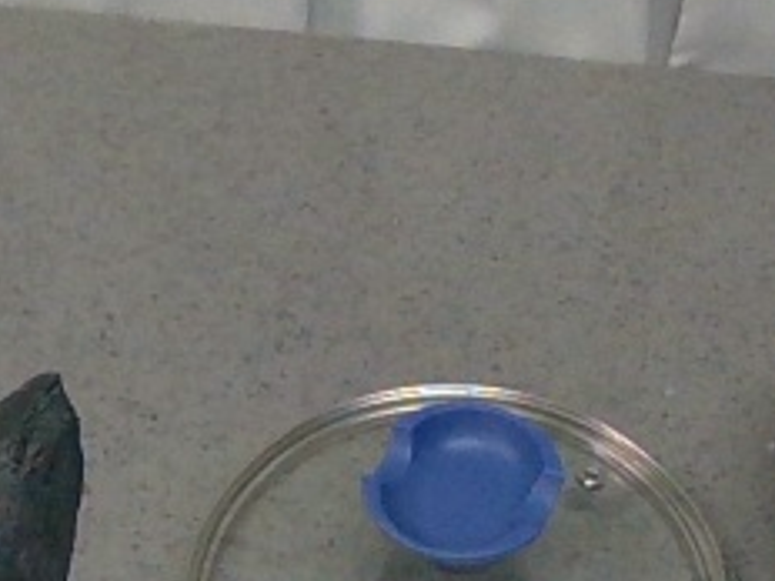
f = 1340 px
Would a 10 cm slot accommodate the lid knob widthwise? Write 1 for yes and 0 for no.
1
